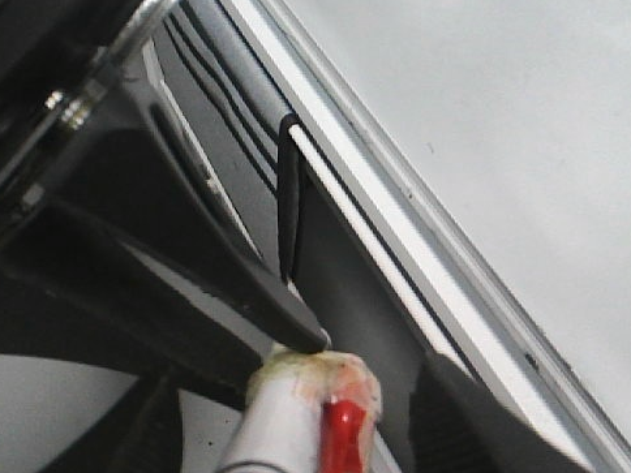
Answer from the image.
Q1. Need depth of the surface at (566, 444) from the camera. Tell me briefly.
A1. It's 12.3 inches away.

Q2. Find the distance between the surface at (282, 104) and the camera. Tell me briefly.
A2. Depth: 19.7 inches.

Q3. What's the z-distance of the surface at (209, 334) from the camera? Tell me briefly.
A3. Close to 5.7 inches.

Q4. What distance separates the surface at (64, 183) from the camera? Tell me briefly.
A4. It's about 4.3 inches away.

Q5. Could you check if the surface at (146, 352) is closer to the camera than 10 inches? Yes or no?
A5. yes

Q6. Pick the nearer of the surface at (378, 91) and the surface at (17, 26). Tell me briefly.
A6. I'd say the surface at (17, 26).

